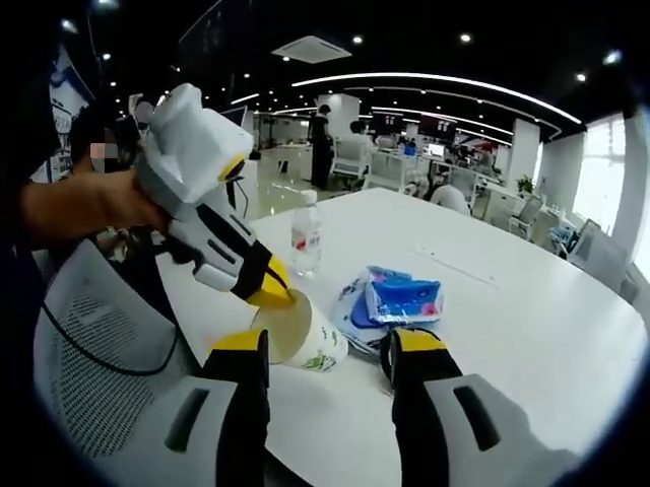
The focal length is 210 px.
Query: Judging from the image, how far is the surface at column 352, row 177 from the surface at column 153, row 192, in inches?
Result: 121.9
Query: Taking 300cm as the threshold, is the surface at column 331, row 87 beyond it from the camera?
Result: Yes.
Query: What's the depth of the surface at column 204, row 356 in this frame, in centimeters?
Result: 24.4
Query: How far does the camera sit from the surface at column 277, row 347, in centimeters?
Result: 15.5
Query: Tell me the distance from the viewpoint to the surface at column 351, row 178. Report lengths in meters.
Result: 3.151
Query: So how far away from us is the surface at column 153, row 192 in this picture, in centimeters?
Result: 10.2
